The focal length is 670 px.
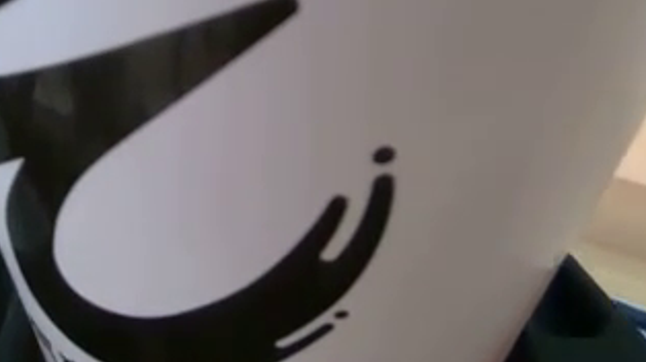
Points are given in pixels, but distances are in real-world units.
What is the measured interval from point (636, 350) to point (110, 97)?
0.070 meters

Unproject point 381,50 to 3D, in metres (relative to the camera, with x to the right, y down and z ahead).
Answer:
(0.004, -0.009, 0.050)

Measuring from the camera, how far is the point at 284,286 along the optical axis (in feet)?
0.199

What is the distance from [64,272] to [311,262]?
0.024 meters

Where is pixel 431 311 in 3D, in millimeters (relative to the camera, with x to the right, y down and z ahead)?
(10, 12, 67)

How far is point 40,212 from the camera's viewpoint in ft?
0.195

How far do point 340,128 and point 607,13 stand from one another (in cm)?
2.1

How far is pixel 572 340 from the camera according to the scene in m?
0.087

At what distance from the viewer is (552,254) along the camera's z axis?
7.2 cm

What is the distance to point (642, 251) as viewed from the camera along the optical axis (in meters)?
0.497

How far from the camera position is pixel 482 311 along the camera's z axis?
0.231 feet

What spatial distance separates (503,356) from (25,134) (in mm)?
59

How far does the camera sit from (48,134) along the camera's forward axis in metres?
0.054

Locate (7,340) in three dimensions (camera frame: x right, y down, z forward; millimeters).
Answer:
(-38, 19, 76)

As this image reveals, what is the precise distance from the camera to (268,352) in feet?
0.213

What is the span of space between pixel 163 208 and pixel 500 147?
0.092ft

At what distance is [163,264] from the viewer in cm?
5.9
